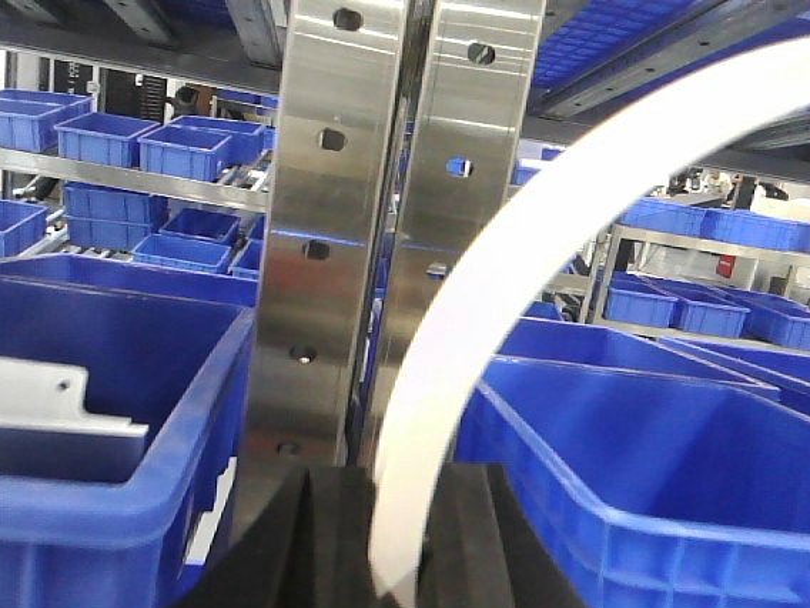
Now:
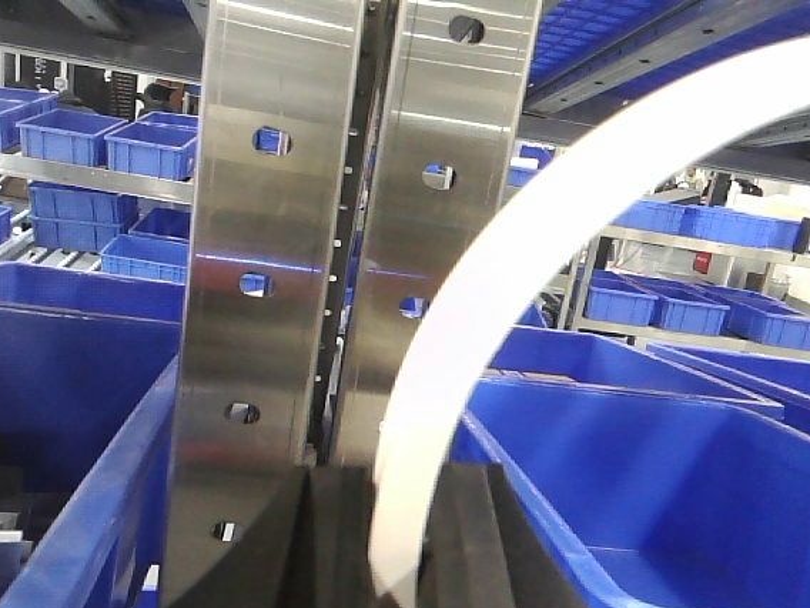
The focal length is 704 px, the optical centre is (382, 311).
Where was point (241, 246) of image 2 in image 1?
[304, 221]
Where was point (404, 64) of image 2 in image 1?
[433, 78]
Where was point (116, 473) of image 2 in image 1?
[196, 407]
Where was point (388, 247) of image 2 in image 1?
[418, 225]
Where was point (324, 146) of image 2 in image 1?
[370, 143]
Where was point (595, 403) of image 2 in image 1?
[604, 382]
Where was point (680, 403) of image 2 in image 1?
[682, 384]
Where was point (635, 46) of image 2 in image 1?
[640, 56]
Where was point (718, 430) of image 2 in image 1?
[716, 409]
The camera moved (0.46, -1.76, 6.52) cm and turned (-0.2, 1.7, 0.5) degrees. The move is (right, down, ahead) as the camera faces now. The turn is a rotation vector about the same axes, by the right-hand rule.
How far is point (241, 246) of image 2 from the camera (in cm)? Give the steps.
Same point in image 1: (304, 221)
Lens distortion: small
Corrected for the turn = (304, 221) rotated by (0.2, -1.7, -0.5) degrees = (282, 219)
Disparity in x = 282 - 241 = 41 px
Pixels from centre = 282 - 382 = -100 px
Depth = (focal length · move right - pixels from centre · move ahead) / disparity = (704 · 0.46 - (-100) · 6.52) / 41 = (323.84 - (-652)) / 41 = 975.84 / 41 = 23.8 cm
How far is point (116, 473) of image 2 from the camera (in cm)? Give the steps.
Same point in image 1: (196, 407)
Lens distortion: small
Corrected for the turn = (196, 407) rotated by (0.2, -1.7, -0.5) degrees = (174, 407)
Disparity in y = 407 - 473 = -66 px
Pixels from centre = 407 - 311 = 96 px
Depth = (focal length · move down - pixels from centre · move ahead) / disparity = (704 · (-1.76) - 96 · 6.52) / (-66) = (-1239.04 - 625.92) / (-66) = -1864.96 / (-66) = 28.3 cm
